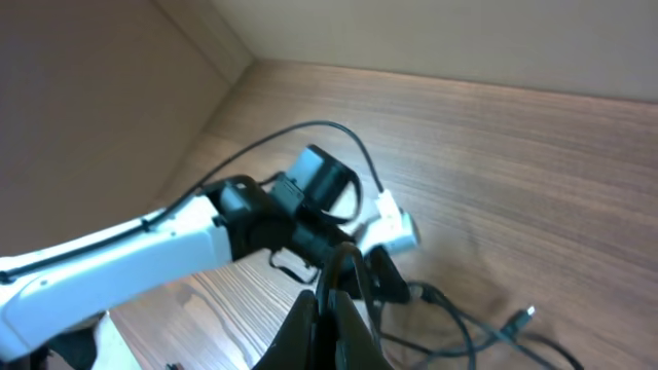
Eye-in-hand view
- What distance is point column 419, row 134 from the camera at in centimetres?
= 61.9
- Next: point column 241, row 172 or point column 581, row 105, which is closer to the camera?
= point column 581, row 105
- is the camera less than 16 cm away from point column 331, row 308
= Yes
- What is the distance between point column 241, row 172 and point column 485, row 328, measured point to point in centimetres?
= 59.6
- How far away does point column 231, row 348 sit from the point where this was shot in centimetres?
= 59.8
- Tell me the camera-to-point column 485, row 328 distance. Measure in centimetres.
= 43.6
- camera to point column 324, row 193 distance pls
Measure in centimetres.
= 38.1
